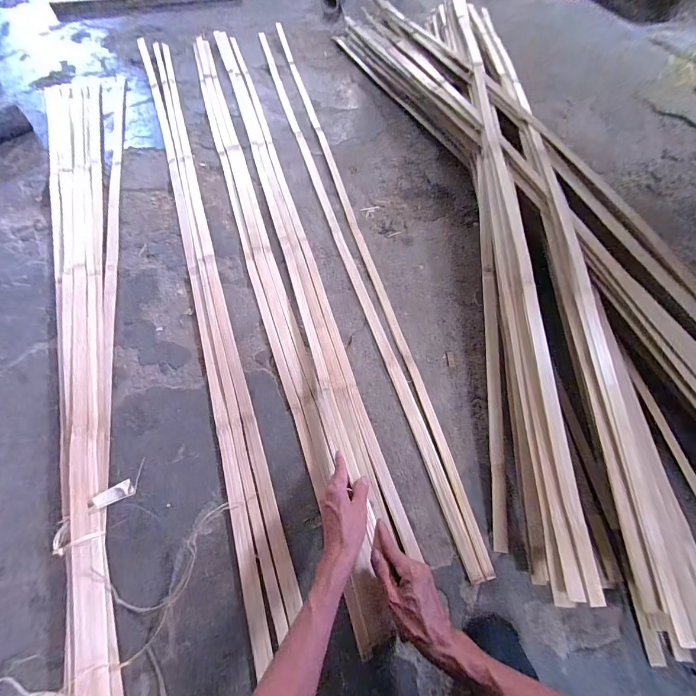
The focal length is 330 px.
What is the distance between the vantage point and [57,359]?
654 millimetres

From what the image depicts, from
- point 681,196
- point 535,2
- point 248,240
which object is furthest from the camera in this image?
point 535,2

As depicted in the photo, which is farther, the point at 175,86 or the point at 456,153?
the point at 175,86

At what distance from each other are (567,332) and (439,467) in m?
0.364

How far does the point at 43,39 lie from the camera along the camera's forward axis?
1353 millimetres

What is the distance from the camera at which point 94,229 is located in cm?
84.4

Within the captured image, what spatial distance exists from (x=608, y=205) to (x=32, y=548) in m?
1.254

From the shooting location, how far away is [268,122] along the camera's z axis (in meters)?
1.079

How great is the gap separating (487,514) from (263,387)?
0.451 m

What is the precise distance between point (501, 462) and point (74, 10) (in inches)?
94.90

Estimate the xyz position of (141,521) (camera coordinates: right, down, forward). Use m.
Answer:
(-0.337, 0.282, 0.544)

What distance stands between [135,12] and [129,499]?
2027 millimetres

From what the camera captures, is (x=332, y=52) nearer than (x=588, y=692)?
No

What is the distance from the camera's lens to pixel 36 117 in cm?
105.4

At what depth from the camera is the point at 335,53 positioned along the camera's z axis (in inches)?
50.74

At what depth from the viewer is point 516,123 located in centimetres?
86.0

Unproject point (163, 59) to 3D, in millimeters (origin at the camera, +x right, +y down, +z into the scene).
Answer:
(-688, -1076, 1246)

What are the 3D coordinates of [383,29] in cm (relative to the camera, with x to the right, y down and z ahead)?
(13.0, -117.3, 123.1)

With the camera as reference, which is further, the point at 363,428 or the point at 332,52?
the point at 332,52

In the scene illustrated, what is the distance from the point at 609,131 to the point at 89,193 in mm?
1581

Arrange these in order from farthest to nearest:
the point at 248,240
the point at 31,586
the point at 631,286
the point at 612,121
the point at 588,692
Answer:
1. the point at 612,121
2. the point at 248,240
3. the point at 631,286
4. the point at 31,586
5. the point at 588,692

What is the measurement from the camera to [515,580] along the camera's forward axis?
50.9 centimetres

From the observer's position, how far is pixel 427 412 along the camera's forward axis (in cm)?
62.8
